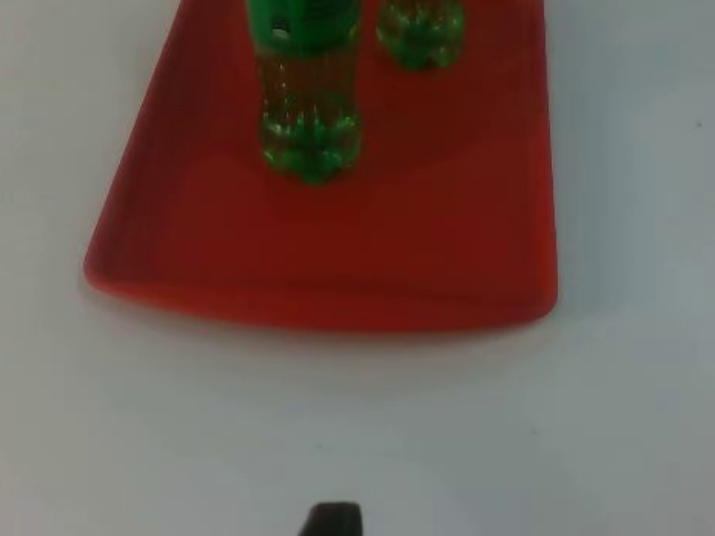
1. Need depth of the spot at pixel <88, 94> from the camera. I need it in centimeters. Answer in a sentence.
The spot at pixel <88, 94> sits 63.1 centimeters from the camera.
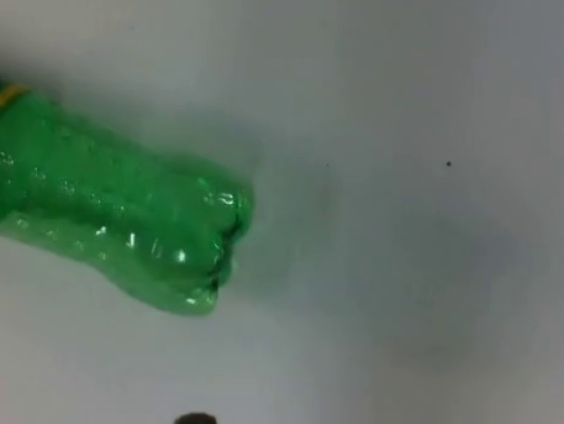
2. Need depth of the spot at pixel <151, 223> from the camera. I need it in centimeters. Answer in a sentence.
The spot at pixel <151, 223> sits 28.1 centimeters from the camera.
